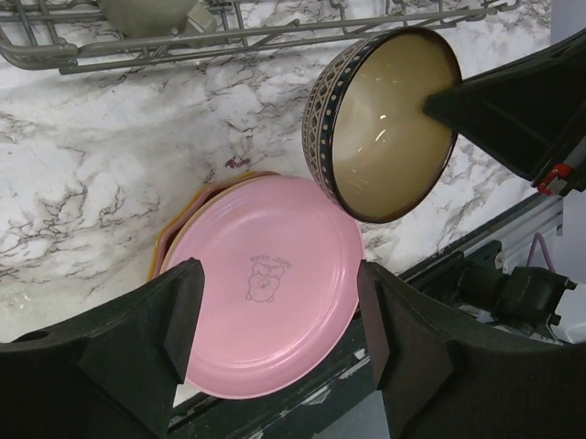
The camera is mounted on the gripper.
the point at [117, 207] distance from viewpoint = 11.4 inches
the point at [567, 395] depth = 1.7 inches
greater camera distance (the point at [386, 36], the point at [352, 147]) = the point at [352, 147]
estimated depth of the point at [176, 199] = 12.3 inches
